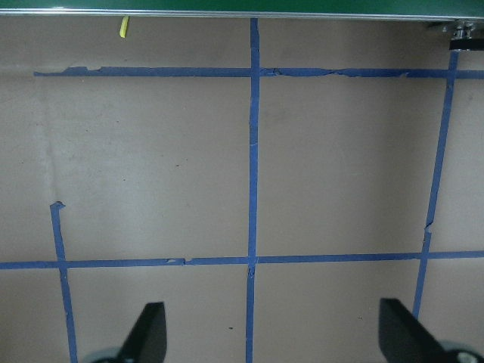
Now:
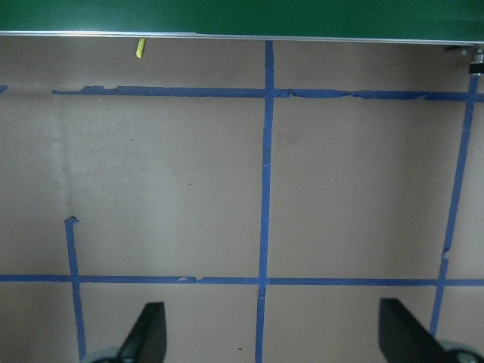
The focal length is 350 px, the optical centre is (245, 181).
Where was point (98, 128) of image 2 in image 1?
[82, 109]
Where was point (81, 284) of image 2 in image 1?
[68, 270]
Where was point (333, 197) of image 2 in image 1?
[319, 175]
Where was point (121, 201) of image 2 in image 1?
[108, 184]
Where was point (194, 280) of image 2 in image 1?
[184, 262]
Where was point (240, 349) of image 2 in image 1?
[231, 328]
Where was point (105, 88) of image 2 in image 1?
[88, 68]
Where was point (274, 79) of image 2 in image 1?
[259, 57]
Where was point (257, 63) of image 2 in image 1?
[242, 42]
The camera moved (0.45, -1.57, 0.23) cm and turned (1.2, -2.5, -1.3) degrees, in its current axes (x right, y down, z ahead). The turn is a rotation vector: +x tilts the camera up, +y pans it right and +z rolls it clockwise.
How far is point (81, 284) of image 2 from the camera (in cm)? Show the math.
In image 1: (68, 270)
Lens distortion: small
Without the rotation = (68, 270) rotated by (-1.2, 2.5, 1.3) degrees = (84, 272)
Shift in y = 272 - 284 = -12 px
Pixels from centre = 272 - 181 = 91 px
Depth = (focal length * move down - pixels from centre * move ahead) / shift = (350 * (-1.57) - 91 * 0.23) / (-12) = (-549.5 - 20.93) / (-12) = -570.43 / (-12) = 47.5 cm
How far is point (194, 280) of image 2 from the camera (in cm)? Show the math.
In image 1: (184, 262)
Lens distortion: small
Without the rotation = (184, 262) rotated by (-1.2, 2.5, 1.3) degrees = (197, 268)
Shift in y = 268 - 280 = -12 px
Pixels from centre = 268 - 181 = 87 px
Depth = (focal length * move down - pixels from centre * move ahead) / shift = (350 * (-1.57) - 87 * 0.23) / (-12) = (-549.5 - 20.01) / (-12) = -569.51 / (-12) = 47.5 cm
